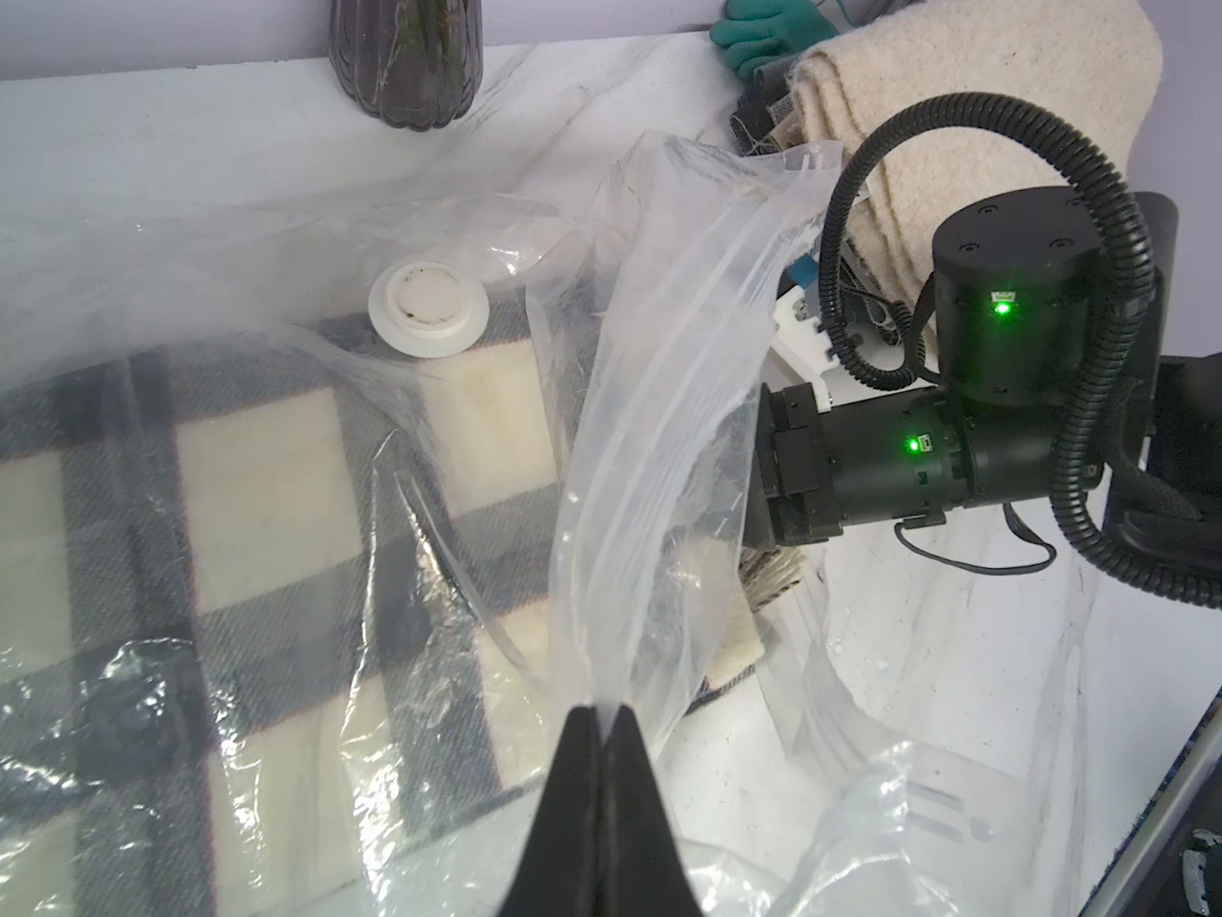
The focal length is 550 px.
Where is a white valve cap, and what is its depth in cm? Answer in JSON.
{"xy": [428, 311], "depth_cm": 32.1}
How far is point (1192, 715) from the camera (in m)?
0.454
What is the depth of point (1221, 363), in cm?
19.9
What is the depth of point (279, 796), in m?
0.250
